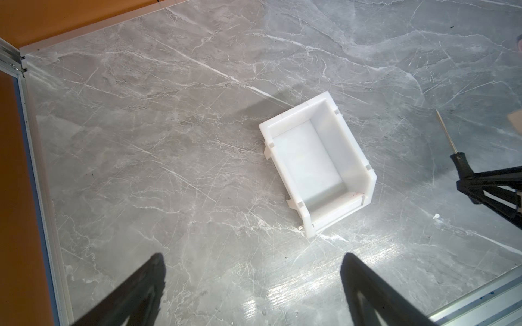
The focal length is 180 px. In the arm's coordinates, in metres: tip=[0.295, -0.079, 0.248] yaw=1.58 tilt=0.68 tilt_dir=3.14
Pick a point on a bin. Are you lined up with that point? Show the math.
Bin: pixel (316, 167)
Where the gripper would land, going straight down: (256, 221)
Error right in the picture: about 0.111 m
Error up in the picture: about 0.090 m
Picture right, in the arm's axes = (cos(yaw), sin(yaw)) = (cos(1.58), sin(1.58)) = (-0.009, 1.000)
Picture up, in the arm's axes = (-sin(yaw), cos(yaw)) = (-1.000, -0.009)
Move = error right * picture right + error up * picture up = 0.111 * (-0.009, 1.000) + 0.090 * (-1.000, -0.009) = (-0.091, 0.110) m
New position = tip + move = (0.295, -0.079) + (-0.091, 0.110) = (0.204, 0.031) m
Length of the move = sqrt((-0.091)^2 + 0.110^2) = 0.143 m
Lined up (within 0.02 m)? 0.143 >= 0.02, so no
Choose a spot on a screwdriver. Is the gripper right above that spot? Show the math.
Screwdriver: pixel (461, 163)
Where the gripper would land, going straight down: (256, 221)
Error right in the picture: about 0.317 m
Error up in the picture: about 0.085 m
Picture right, in the arm's axes = (cos(yaw), sin(yaw)) = (cos(1.58), sin(1.58)) = (-0.009, 1.000)
Picture up, in the arm's axes = (-sin(yaw), cos(yaw)) = (-1.000, -0.009)
Move = error right * picture right + error up * picture up = 0.317 * (-0.009, 1.000) + 0.085 * (-1.000, -0.009) = (-0.088, 0.316) m
New position = tip + move = (0.295, -0.079) + (-0.088, 0.316) = (0.207, 0.237) m
Length of the move = sqrt((-0.088)^2 + 0.316^2) = 0.328 m
Lined up (within 0.02 m)? 0.328 >= 0.02, so no
